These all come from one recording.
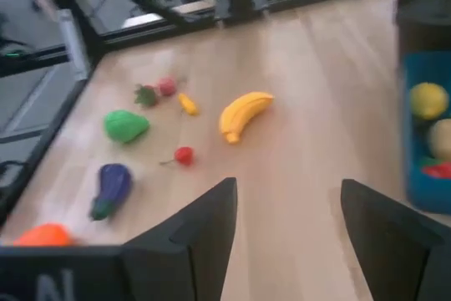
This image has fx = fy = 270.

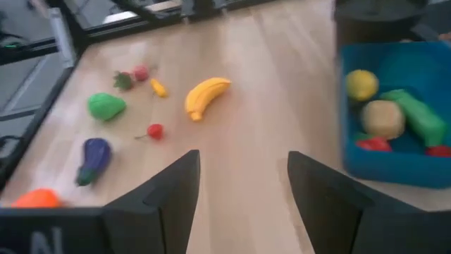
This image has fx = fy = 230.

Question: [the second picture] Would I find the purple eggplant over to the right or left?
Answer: left

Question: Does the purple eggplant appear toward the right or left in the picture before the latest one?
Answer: left

